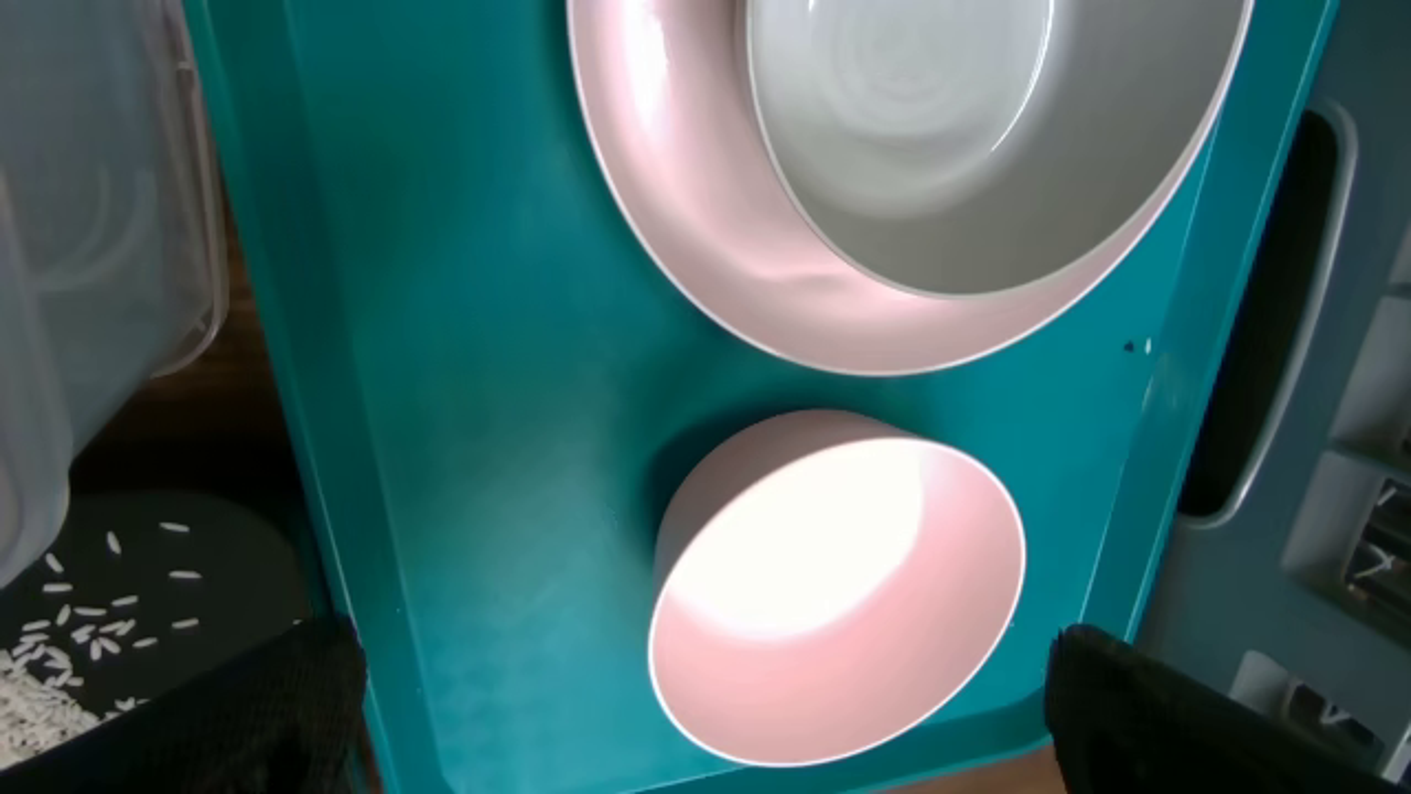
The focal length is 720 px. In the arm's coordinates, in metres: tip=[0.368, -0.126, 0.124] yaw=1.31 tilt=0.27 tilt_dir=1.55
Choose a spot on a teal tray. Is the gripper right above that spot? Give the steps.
Teal tray: pixel (516, 387)
Going straight down, the gripper lands at: (593, 351)
Error right in the image ≈ -0.022 m
Error up in the image ≈ -0.009 m
Image right, in the arm's axes = (cos(yaw), sin(yaw)) = (cos(1.31), sin(1.31)) = (0.258, 0.966)
Image up, in the arm's axes = (-sin(yaw), cos(yaw)) = (-0.966, 0.258)
Move = error right × image right + error up × image up = -0.022 × (0.258, 0.966) + (-0.009) × (-0.966, 0.258) = (0.003, -0.024) m
New position = tip + move = (0.368, -0.126) + (0.003, -0.024) = (0.371, -0.150) m
Length of the move = √(0.003² + (-0.024)²) = 0.024 m
Lined up (within 0.02 m)? 0.024 ≥ 0.02, so no
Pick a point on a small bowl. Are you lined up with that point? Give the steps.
Small bowl: pixel (841, 543)
Going straight down, the gripper lands at: (593, 351)
Error right in the image ≈ 0.085 m
Error up in the image ≈ -0.079 m
Image right, in the arm's axes = (cos(yaw), sin(yaw)) = (cos(1.31), sin(1.31)) = (0.258, 0.966)
Image up, in the arm's axes = (-sin(yaw), cos(yaw)) = (-0.966, 0.258)
Move = error right × image right + error up × image up = 0.085 × (0.258, 0.966) + (-0.079) × (-0.966, 0.258) = (0.098, 0.062) m
New position = tip + move = (0.368, -0.126) + (0.098, 0.062) = (0.466, -0.064) m
Length of the move = √(0.098² + 0.062²) = 0.116 m
Lined up (within 0.02 m)? 0.116 ≥ 0.02, so no
